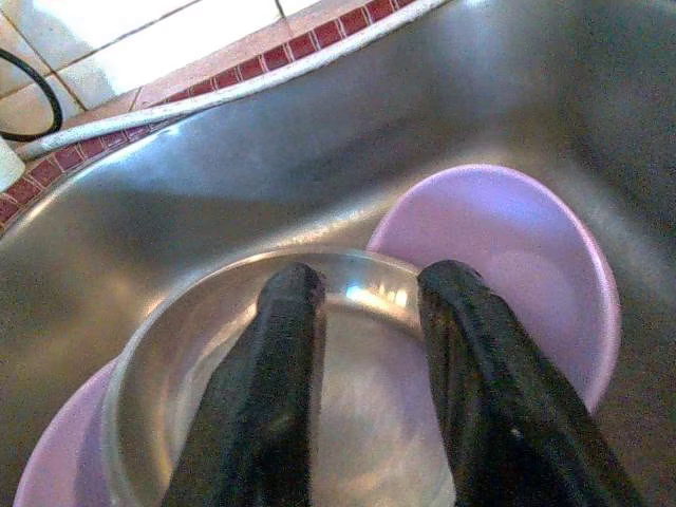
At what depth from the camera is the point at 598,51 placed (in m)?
0.238

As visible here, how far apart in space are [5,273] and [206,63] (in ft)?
0.681

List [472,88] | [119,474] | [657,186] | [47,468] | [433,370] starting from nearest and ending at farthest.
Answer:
1. [433,370]
2. [119,474]
3. [47,468]
4. [657,186]
5. [472,88]

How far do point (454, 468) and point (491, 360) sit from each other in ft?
0.066

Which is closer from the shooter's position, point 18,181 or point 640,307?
point 640,307

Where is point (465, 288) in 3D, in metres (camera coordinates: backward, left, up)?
(-0.081, -0.024, -0.008)

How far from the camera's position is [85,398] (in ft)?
0.673

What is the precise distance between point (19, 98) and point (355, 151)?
271 millimetres

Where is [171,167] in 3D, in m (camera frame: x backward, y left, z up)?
(-0.308, 0.121, 0.059)

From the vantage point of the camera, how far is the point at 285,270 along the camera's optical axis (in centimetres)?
10.6

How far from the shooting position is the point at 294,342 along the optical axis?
67 millimetres

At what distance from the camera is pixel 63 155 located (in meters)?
0.306

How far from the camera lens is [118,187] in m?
0.309

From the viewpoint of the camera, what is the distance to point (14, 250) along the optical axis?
10.95 inches

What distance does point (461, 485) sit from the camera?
6.5 cm

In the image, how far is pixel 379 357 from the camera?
0.669 ft

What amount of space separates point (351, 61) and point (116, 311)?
0.825 ft

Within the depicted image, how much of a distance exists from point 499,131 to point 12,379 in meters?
0.357

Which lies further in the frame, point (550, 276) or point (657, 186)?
point (657, 186)

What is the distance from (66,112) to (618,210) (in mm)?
425

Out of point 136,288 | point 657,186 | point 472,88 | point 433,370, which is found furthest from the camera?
point 136,288

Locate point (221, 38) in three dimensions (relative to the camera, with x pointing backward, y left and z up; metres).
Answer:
(-0.348, 0.095, 0.173)
